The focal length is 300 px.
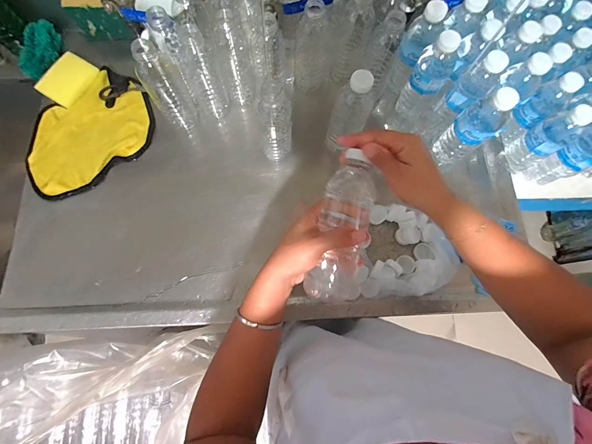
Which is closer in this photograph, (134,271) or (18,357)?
(134,271)

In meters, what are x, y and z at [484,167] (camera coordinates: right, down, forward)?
(0.359, -0.104, 0.568)

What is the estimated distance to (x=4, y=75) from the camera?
629mm

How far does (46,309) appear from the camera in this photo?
486 mm

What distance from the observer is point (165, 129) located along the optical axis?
0.59 m

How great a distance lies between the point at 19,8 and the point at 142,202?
0.45m

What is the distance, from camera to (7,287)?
498 mm

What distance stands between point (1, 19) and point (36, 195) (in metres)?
0.34

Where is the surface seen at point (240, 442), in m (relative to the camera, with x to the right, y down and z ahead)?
(-0.062, 0.249, 0.336)

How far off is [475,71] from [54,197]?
73.1 centimetres

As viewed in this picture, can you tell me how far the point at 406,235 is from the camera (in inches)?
20.57

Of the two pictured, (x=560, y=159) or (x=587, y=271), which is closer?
(x=560, y=159)

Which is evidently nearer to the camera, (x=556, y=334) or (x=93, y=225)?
(x=556, y=334)

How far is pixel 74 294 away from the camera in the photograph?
49.3 centimetres

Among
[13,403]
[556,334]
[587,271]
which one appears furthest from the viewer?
[587,271]

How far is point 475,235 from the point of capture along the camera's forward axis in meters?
0.33

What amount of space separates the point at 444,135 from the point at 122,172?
1.972 ft

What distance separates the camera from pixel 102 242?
51.9 centimetres

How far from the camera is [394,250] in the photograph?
1.731ft

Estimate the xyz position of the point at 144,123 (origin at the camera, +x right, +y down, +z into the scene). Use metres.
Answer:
(-0.292, -0.190, 0.574)

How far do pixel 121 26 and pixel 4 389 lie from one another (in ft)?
2.24

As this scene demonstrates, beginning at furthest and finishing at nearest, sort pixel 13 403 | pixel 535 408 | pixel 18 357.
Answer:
pixel 18 357, pixel 13 403, pixel 535 408

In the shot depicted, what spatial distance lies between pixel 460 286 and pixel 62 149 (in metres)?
0.75
